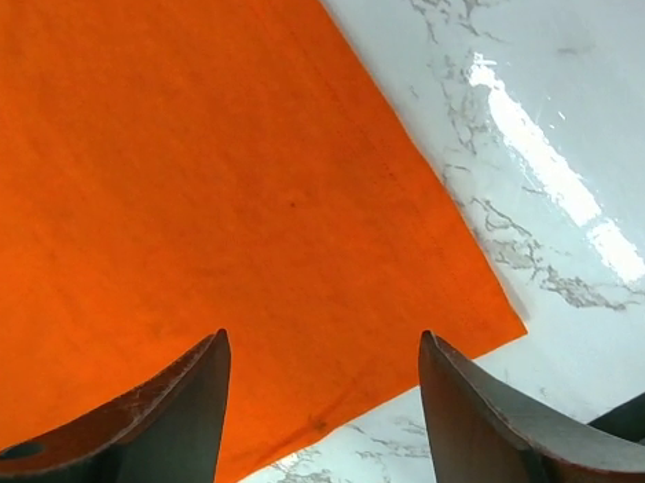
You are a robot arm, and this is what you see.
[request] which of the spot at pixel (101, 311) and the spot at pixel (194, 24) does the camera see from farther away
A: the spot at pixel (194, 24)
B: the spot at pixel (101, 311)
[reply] B
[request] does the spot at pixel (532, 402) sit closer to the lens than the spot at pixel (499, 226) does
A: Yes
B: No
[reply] A
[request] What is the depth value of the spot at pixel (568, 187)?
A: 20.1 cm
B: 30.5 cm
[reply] A
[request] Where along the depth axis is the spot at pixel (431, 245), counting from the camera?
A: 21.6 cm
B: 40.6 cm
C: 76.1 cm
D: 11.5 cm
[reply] A
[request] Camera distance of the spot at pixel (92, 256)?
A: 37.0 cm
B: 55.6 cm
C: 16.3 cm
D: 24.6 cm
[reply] D
